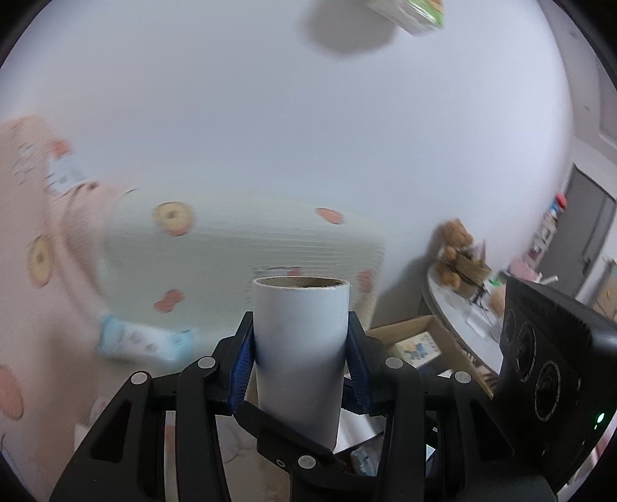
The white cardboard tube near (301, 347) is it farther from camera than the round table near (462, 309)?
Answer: no
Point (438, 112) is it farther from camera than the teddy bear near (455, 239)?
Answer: no
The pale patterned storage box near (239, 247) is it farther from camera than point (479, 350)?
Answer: no
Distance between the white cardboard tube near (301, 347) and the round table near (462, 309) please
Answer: That's roughly 77.3cm.
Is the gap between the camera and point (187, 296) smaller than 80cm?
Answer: yes
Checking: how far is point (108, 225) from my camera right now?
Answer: 25.7cm or so.
